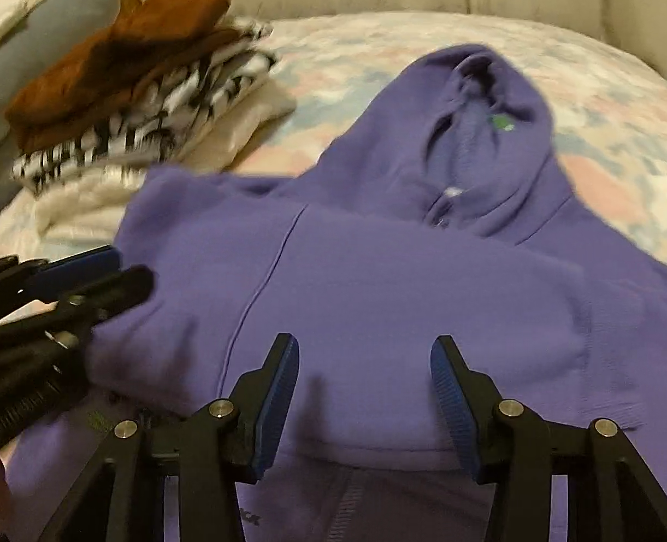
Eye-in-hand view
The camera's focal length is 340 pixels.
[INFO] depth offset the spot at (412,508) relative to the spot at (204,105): -8.6 in
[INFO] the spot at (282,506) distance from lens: 5.2 in
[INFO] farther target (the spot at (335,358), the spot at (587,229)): the spot at (587,229)
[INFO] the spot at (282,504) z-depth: 5.2 in
